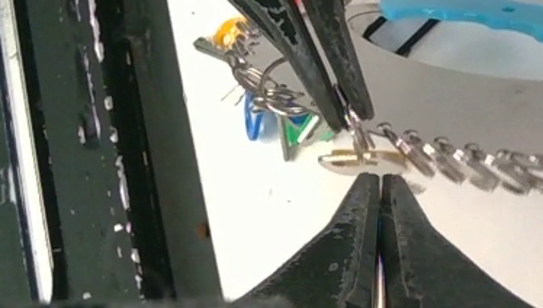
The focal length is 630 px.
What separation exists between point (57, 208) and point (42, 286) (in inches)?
1.59

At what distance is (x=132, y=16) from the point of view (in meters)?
0.364

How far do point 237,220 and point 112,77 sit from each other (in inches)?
4.12

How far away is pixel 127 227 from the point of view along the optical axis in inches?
13.39

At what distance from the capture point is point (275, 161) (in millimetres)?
317

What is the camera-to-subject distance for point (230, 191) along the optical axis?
0.325 m

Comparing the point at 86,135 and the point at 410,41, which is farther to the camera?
the point at 86,135

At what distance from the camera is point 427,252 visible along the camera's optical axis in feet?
0.308

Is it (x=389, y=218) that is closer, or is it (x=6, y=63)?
(x=389, y=218)

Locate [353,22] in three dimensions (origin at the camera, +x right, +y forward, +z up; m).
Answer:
(0.040, 0.302, 0.065)

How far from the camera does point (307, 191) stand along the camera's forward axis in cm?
31.1

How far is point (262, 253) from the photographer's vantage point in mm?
318

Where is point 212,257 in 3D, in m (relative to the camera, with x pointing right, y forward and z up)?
(-0.029, 0.338, -0.053)

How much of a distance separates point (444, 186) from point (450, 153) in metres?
0.118

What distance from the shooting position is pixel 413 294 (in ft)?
0.256

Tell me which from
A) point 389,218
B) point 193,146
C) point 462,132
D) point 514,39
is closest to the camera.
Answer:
point 389,218

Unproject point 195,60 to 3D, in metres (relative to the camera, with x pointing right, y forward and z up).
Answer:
(-0.038, 0.334, 0.049)

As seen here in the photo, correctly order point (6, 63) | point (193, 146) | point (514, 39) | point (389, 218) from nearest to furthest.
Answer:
point (389, 218)
point (514, 39)
point (193, 146)
point (6, 63)

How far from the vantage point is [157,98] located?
35.4 centimetres

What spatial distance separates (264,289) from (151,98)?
0.925 feet

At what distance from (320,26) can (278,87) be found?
6.9cm

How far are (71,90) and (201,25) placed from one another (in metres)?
0.080
